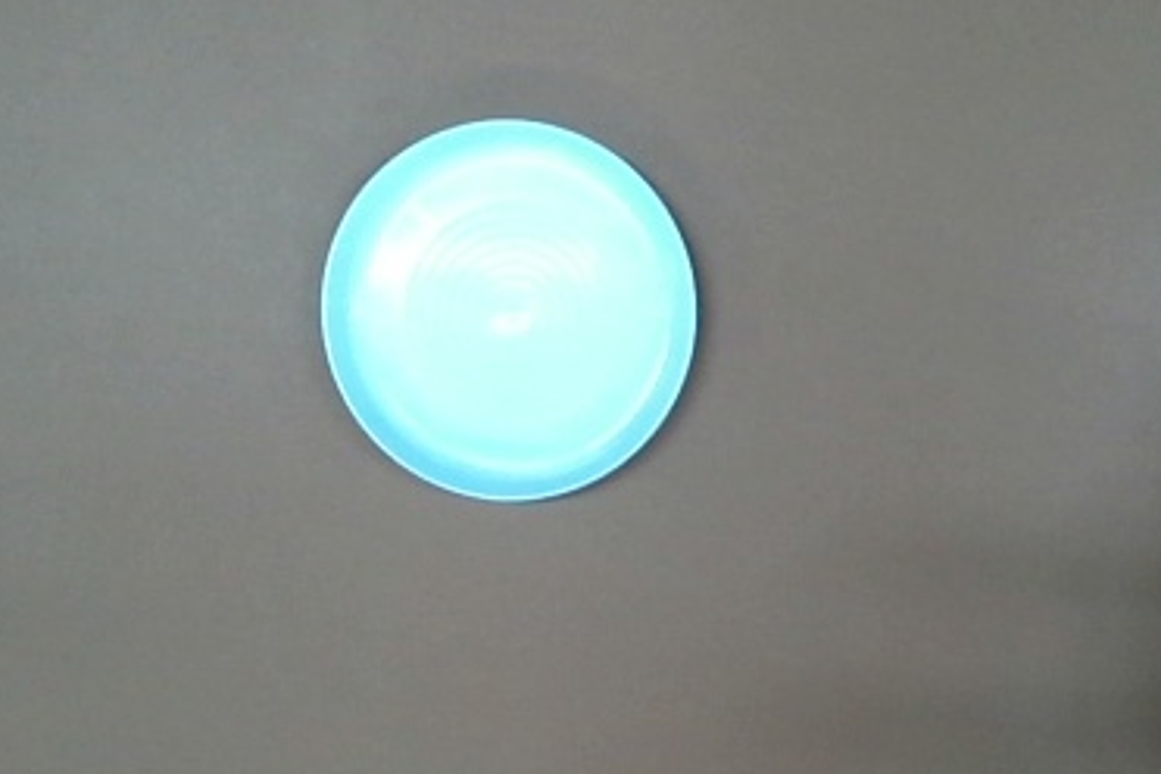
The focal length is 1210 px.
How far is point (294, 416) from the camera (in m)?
0.620
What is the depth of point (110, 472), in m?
0.625
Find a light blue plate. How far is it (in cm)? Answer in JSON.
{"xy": [510, 282], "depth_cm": 60.3}
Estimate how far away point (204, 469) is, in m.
0.624
